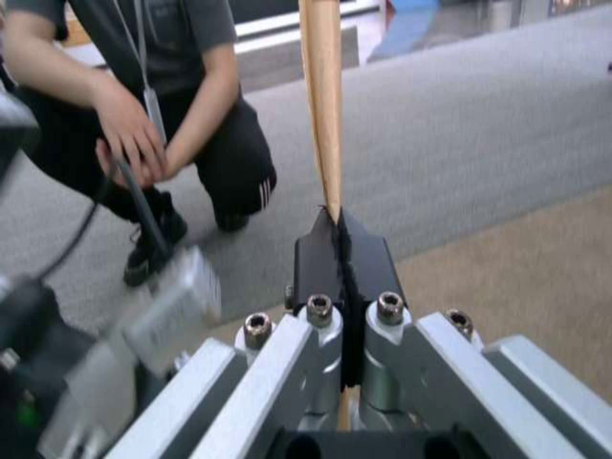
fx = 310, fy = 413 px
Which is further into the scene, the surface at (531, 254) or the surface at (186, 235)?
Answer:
Seen from the camera, of the surface at (531, 254) and the surface at (186, 235) the further one is the surface at (186, 235).
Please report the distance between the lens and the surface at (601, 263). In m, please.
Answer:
From the viewpoint of this photo, the surface at (601, 263) is 0.65 m away.
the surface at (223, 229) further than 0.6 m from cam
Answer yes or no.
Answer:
yes
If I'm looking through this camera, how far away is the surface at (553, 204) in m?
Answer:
Looking through the camera, the surface at (553, 204) is about 0.83 m away.
